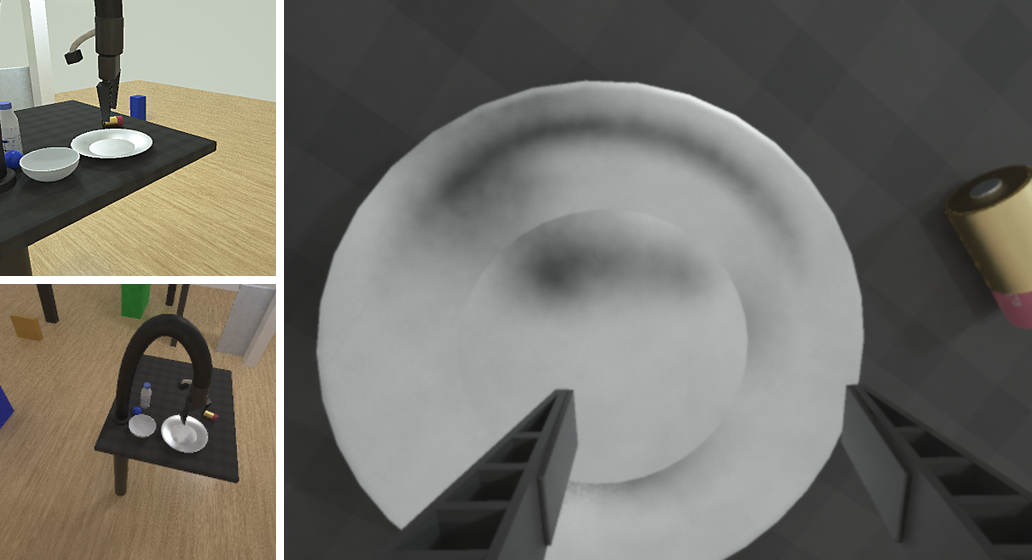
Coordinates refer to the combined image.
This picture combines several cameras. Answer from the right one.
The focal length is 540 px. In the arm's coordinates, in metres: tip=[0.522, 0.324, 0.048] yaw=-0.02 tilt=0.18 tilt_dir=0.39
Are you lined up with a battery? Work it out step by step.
Battery: at (1020, 247)
Where the gripper would land: (662, 329)
Gap right in the image ~ 0.136 m
Gap up in the image ~ 0.031 m
Image right, in the arm's axes = (cos(yaw), sin(yaw)) = (cos(-0.02), sin(-0.02)) = (1.000, -0.020)
Image up, in the arm's axes = (-sin(yaw), cos(yaw)) = (0.020, 1.000)
Move = gap right * image right + gap up * image up = 0.136 * (1.000, -0.020) + 0.031 * (0.020, 1.000) = (0.137, 0.028) m
Target = tip + move = (0.522, 0.324) + (0.137, 0.028) = (0.659, 0.352) m
Length of the move = sqrt(0.137**2 + 0.028**2) = 0.140 m
Lined up (within 0.02 m)? 0.140 >= 0.02, so no
